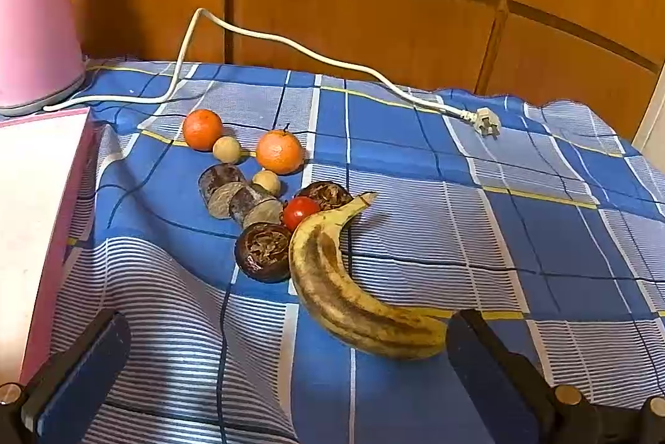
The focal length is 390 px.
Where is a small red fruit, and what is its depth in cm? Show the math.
Pixel: (301, 207)
Endpoints: (282, 222), (313, 199)
Span in the image = sqrt((313 - 282)**2 + (222 - 199)**2) = 39 px
Actual span ~ 2.6 cm
Depth = focal length * actual span / span in the image = 390 * 2.6 / 39 = 26.0 cm
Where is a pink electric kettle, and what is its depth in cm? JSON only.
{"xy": [29, 58], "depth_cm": 36.0}
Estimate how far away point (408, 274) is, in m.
0.262
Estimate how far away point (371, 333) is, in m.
0.196
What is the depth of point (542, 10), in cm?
43.2
